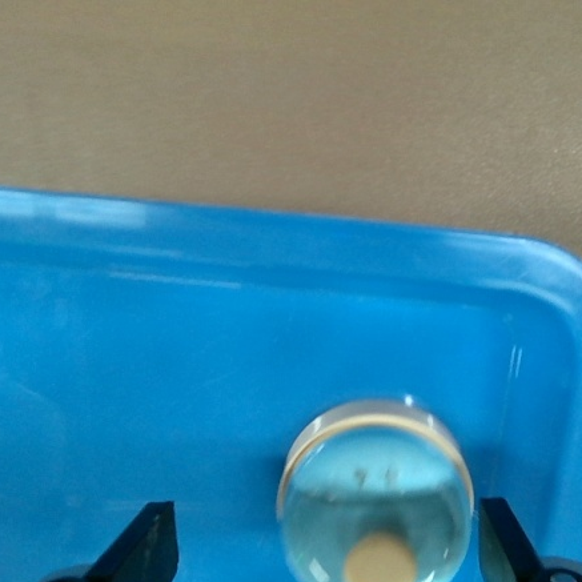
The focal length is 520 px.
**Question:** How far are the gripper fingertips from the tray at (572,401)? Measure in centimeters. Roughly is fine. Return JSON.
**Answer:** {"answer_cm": 8}

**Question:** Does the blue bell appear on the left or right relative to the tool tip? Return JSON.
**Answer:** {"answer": "right"}

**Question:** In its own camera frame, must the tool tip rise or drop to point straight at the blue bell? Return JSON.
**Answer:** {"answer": "up"}

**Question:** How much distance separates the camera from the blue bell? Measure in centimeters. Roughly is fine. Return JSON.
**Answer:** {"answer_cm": 14}

